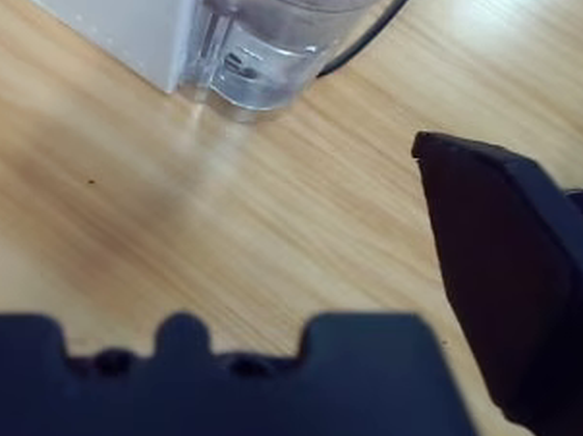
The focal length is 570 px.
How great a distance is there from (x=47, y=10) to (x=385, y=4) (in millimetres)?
228

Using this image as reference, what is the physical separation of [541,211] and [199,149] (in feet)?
0.915

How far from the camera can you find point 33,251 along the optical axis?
0.311m

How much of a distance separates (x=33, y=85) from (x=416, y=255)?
0.846 ft

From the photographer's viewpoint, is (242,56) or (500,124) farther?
(500,124)

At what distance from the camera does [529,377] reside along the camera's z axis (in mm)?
90

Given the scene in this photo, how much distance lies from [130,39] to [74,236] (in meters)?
0.118

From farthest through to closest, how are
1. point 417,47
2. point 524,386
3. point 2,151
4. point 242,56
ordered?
point 417,47 > point 2,151 > point 242,56 > point 524,386

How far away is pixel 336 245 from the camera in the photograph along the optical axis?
14.27 inches

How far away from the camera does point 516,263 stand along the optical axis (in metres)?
0.093

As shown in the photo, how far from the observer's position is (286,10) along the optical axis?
0.747 feet

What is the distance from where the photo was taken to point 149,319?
324 mm

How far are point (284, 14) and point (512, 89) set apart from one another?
9.34 inches

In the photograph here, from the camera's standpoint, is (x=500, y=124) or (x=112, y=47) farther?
(x=500, y=124)

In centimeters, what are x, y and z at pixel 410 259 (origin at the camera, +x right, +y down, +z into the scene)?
(7.1, 2.5, 37.4)

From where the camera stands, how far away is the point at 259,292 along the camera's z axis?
1.127ft

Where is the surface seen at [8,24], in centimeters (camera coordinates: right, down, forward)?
(-17.6, -12.2, 33.0)

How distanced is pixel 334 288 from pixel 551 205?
0.270 meters

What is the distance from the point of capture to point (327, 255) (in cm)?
35.9

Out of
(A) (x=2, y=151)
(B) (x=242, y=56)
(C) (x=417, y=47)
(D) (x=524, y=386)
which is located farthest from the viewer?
(C) (x=417, y=47)

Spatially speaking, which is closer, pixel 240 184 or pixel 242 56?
pixel 242 56

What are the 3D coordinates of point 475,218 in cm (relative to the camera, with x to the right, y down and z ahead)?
(3.0, 0.0, 10.4)

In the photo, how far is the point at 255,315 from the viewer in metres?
0.340
